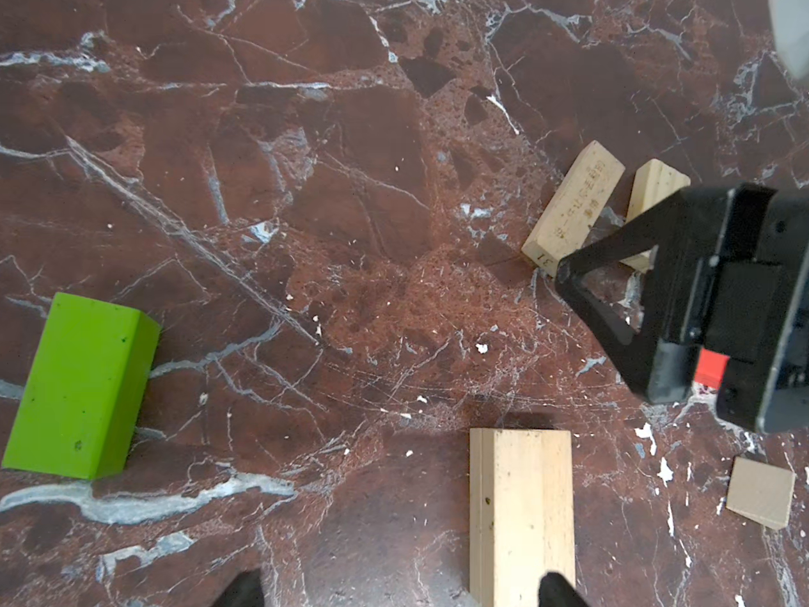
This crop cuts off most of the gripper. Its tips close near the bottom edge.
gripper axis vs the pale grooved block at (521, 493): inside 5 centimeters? no
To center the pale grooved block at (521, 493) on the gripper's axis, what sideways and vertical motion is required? right by 5.3 centimeters, down by 5.1 centimeters
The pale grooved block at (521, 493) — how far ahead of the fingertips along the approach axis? approximately 8.5 centimeters
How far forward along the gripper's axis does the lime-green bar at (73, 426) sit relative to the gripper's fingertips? approximately 7.0 centimeters
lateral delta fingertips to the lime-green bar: left by 12.0 centimeters
